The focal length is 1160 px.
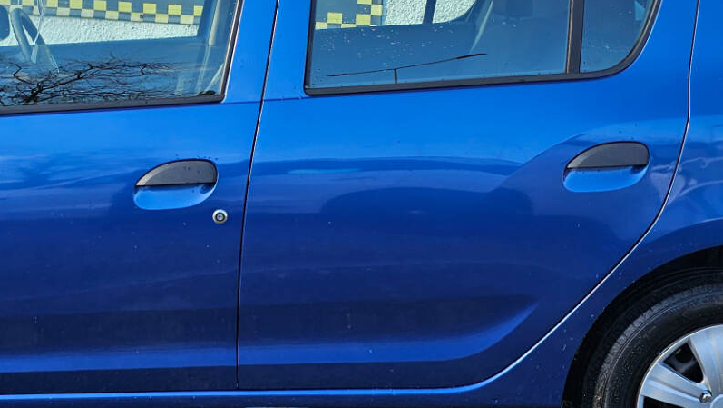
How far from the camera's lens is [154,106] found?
2.85m

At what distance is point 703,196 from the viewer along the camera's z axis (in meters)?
3.08

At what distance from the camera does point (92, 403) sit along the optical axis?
2961 mm

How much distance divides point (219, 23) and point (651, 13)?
1118mm

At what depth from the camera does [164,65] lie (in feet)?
9.70

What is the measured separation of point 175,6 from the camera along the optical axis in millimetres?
3225

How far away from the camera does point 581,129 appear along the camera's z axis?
3.02m

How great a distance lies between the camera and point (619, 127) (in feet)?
9.97

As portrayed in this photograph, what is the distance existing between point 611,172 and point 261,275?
914mm

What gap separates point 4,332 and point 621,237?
1580mm

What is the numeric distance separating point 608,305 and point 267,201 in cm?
96

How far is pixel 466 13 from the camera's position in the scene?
10.5 ft

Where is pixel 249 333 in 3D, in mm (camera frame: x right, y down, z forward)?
(-290, 332, 2966)

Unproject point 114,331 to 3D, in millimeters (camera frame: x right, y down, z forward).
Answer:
(-628, 324, 2906)

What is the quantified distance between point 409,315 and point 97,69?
1022mm

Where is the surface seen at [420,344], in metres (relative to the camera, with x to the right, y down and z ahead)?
(0.15, 0.37, 3.07)

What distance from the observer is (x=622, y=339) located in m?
3.15

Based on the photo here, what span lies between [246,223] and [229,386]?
46 centimetres
